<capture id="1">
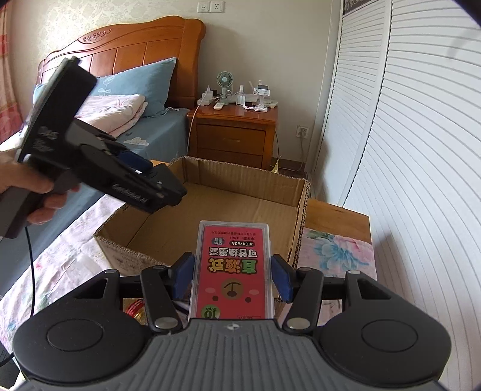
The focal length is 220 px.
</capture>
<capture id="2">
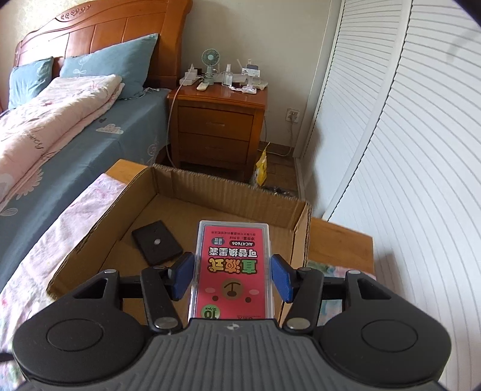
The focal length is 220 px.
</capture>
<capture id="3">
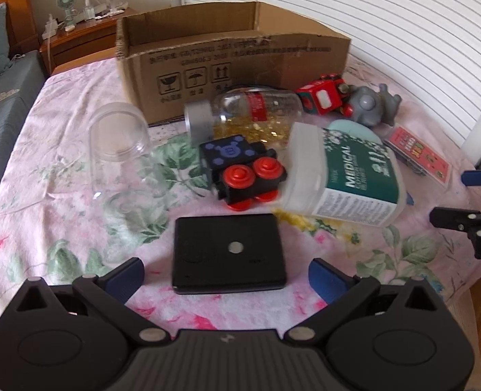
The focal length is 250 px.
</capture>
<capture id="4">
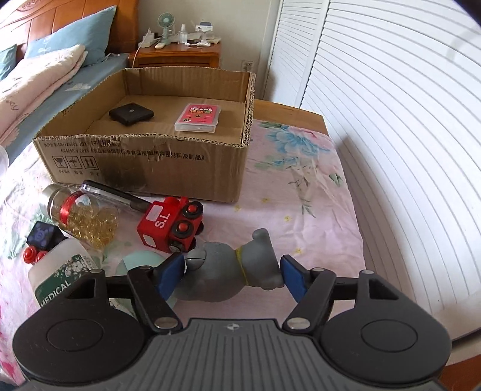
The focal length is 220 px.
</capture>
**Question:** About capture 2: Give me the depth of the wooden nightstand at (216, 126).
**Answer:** 105.5 centimeters

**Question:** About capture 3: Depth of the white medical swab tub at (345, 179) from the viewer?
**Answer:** 14.5 centimeters

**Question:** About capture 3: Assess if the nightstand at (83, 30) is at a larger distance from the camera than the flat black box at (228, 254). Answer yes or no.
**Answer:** yes

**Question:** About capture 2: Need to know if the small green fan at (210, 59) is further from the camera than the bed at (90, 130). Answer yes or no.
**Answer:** yes

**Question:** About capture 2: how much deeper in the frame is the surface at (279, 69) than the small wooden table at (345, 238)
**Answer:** 77.4 centimeters

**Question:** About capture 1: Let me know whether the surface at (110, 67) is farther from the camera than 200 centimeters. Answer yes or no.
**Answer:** no

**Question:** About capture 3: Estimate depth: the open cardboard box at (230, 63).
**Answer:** 20.9 centimeters

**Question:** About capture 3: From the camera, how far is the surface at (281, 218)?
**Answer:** 17.4 centimeters

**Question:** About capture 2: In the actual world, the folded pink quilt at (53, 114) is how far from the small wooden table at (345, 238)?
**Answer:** 98.4 centimeters

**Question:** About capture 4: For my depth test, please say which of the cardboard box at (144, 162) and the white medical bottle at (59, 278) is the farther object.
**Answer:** the cardboard box

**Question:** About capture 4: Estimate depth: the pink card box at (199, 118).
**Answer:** 28.9 centimeters

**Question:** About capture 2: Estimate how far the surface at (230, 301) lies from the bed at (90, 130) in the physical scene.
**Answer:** 89.6 centimeters

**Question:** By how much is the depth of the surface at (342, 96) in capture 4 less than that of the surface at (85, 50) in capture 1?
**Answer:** 65.9 centimeters

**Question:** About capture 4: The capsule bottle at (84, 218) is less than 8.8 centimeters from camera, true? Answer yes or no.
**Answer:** no

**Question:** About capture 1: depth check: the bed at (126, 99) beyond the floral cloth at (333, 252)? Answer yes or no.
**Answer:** yes

